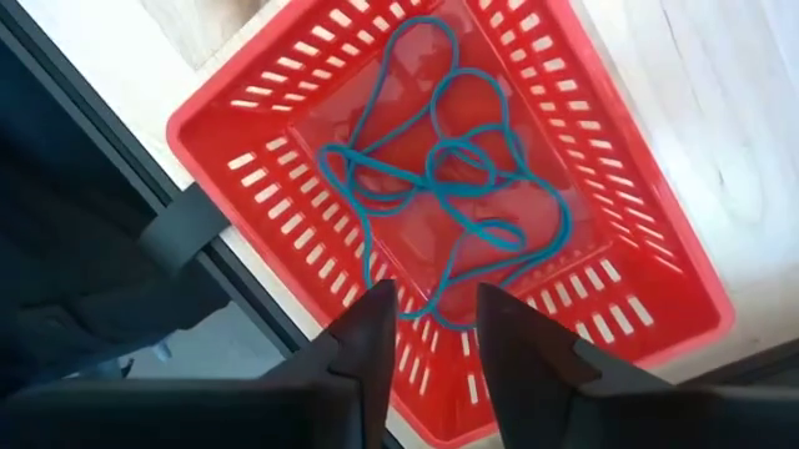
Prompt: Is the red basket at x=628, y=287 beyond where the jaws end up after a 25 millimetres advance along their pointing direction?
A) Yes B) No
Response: A

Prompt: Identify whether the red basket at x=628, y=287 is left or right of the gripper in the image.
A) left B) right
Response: B

